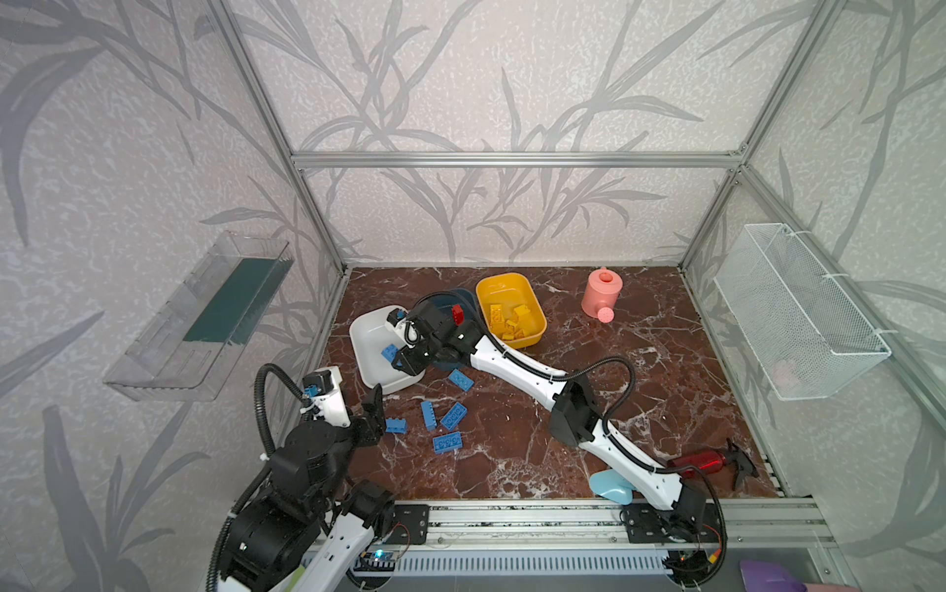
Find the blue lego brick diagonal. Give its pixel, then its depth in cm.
(456, 413), 88.6 cm
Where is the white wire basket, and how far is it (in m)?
(803, 345), 0.778 m
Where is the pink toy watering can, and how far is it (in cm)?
(604, 285), 102.2 cm
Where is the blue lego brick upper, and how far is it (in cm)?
(463, 380), 95.9 cm
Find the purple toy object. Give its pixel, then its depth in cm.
(773, 575), 68.7 cm
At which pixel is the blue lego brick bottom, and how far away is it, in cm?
(449, 442), 84.5 cm
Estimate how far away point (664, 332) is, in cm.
106.2
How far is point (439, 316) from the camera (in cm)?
73.1
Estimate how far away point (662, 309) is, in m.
1.119
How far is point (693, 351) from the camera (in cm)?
101.9
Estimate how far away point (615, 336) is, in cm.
105.1
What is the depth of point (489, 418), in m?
0.898
